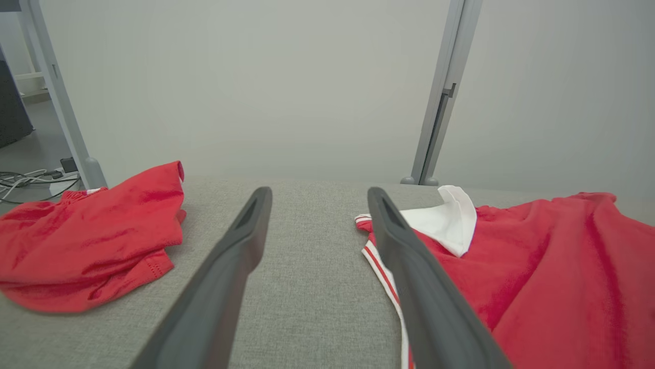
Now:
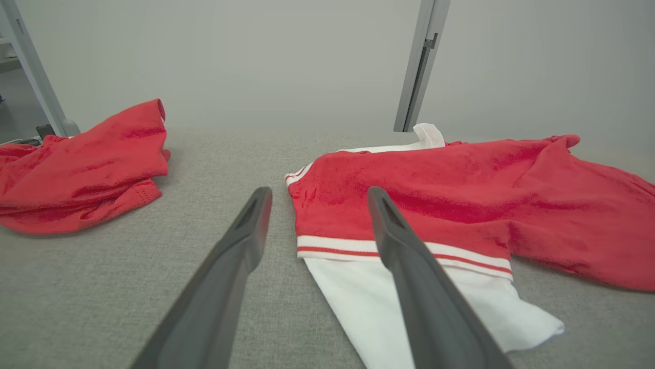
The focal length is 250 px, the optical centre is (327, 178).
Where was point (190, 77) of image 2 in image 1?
[211, 121]
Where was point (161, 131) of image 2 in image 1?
[179, 194]
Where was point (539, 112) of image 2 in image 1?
[563, 159]
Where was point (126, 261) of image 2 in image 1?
[131, 353]
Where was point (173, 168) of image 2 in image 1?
[187, 231]
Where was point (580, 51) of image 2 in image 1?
[603, 99]
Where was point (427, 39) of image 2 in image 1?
[445, 88]
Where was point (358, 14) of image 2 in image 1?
[377, 66]
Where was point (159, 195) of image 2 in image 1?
[172, 267]
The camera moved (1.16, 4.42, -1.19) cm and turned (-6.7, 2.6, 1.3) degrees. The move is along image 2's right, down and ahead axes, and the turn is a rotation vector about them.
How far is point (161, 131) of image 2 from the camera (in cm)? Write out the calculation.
Same point in image 1: (179, 194)
Lens distortion: small
With the camera's turn undone = (179, 194) rotated by (6.7, -2.6, -1.3) degrees = (164, 168)
Parallax in y = 168 - 131 = 37 px
Pixels from centre = 168 - 178 = -10 px
Depth = (focal length * move down - pixels from centre * move ahead) / parallax = (250 * 4.42 - (-10) * (-1.19)) / 37 = (1105 - 11.9) / 37 = 1093.1 / 37 = 29.5 cm
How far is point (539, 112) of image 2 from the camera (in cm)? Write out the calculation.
Same point in image 1: (563, 159)
Lens distortion: too large to triangulate
Depth by eye: about 71.2 cm
